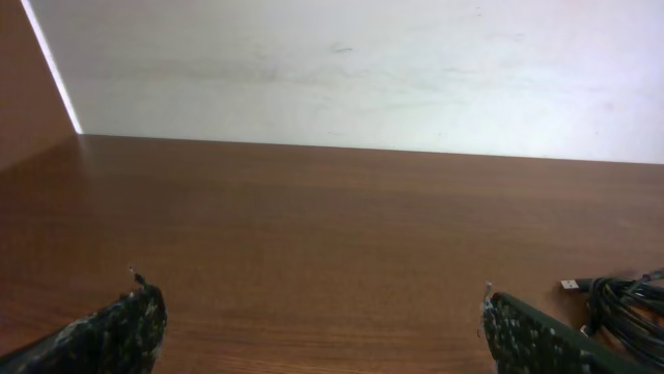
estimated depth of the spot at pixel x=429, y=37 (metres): 0.53
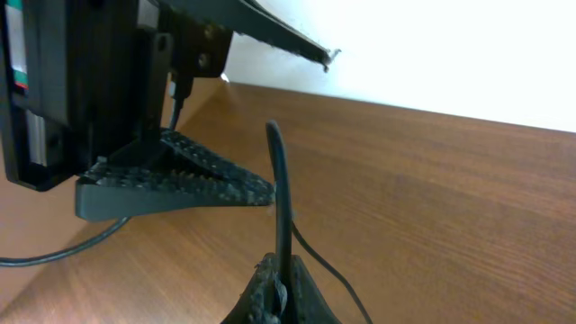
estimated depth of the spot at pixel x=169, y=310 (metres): 0.48
